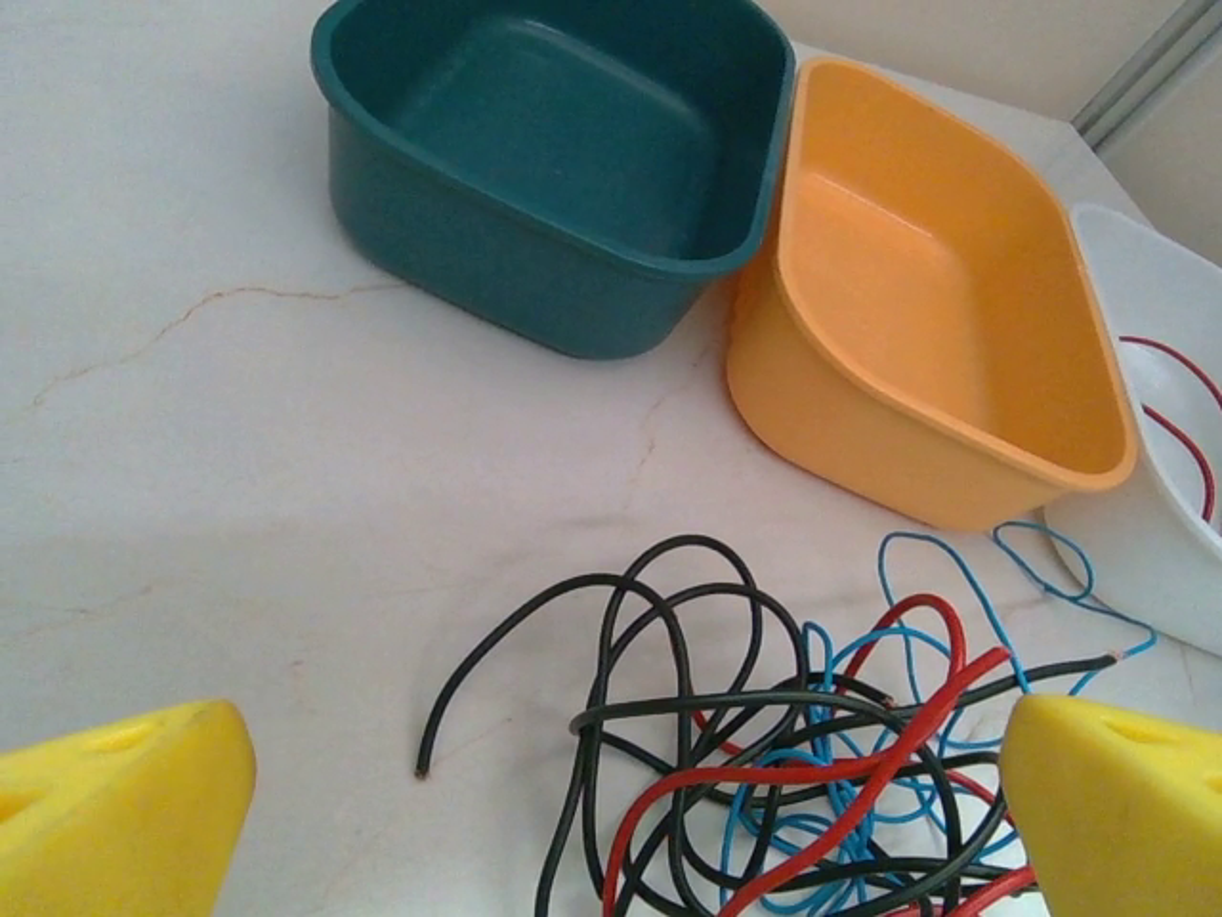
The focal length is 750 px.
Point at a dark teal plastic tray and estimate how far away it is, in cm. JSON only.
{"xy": [558, 163], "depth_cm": 35.3}
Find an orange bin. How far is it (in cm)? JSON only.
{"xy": [923, 358], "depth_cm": 37.9}
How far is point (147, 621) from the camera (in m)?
0.19
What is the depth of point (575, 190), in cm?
34.7
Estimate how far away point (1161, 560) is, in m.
0.29
